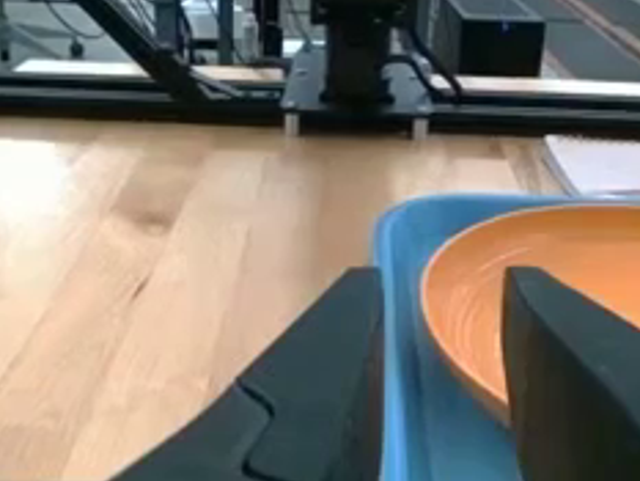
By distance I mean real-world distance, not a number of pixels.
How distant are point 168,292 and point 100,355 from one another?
0.067 metres

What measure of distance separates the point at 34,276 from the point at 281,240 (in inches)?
5.80

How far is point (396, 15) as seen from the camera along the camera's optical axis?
71.7 centimetres

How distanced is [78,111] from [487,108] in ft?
1.180

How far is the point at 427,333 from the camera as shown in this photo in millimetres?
448

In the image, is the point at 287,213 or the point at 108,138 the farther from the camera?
the point at 108,138

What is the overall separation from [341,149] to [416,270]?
9.20 inches

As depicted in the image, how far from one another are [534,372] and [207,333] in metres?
0.374

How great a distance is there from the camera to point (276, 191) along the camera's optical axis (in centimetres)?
63.4

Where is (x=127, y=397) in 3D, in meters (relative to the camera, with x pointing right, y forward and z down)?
(-0.086, 0.408, 0.069)

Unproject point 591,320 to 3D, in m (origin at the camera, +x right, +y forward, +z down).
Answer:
(0.028, 0.089, 0.008)

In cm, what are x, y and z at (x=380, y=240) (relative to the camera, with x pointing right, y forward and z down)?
(3.5, 50.6, -0.1)

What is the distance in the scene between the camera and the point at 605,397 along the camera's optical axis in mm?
74

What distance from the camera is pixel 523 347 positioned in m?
0.098

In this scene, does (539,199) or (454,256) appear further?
(539,199)

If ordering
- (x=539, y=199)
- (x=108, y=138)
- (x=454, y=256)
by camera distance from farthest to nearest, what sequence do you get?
(x=108, y=138) → (x=539, y=199) → (x=454, y=256)

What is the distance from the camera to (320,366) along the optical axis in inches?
3.09

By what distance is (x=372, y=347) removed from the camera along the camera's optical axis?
87 millimetres

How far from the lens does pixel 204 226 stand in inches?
22.58

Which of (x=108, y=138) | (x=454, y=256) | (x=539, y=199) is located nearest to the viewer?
(x=454, y=256)

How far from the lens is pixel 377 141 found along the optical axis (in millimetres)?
734

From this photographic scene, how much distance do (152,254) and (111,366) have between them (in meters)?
0.118
